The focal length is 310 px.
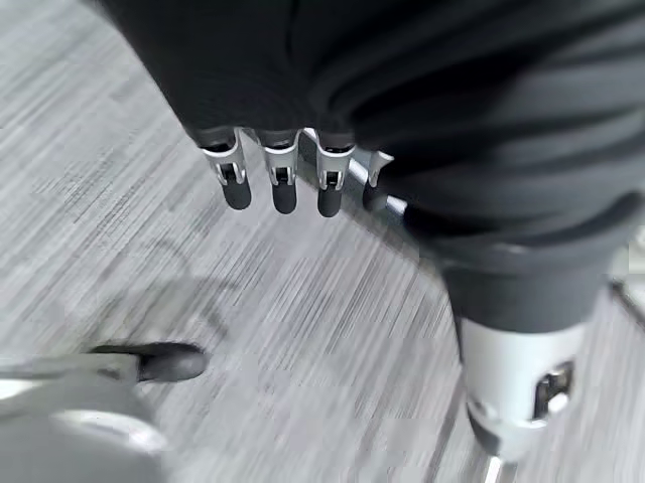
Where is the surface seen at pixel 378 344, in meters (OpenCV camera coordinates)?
(0.115, 0.200, 0.741)

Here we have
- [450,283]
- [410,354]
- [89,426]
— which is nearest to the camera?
[450,283]

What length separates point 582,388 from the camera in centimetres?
96.0

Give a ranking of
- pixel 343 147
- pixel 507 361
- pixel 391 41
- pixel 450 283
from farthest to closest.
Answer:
pixel 343 147 > pixel 507 361 > pixel 450 283 > pixel 391 41

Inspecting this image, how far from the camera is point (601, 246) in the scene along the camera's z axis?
0.07 metres

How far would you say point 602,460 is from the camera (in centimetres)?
103.2

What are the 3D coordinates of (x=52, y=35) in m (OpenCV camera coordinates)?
(-0.487, -0.396, 0.547)

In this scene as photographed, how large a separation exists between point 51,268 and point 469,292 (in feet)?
2.20

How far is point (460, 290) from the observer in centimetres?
9.4

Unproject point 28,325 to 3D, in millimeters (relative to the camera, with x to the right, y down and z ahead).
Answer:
(-492, 108, 515)

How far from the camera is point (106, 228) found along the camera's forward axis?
22.05 inches

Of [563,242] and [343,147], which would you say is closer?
[563,242]

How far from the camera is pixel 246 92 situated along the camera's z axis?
9.1 cm

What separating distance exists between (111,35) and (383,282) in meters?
0.73

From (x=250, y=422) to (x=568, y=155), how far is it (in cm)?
69.6

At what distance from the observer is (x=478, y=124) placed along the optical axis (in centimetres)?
6.1

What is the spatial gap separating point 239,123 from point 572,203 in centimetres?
9.8

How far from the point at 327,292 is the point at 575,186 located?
2.107 ft

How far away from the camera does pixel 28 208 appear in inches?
20.60

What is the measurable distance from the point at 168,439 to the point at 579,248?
69.9 cm

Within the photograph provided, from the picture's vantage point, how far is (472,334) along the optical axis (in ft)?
0.36

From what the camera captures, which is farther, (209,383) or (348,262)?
(348,262)

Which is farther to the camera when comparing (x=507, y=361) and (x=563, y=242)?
(x=507, y=361)
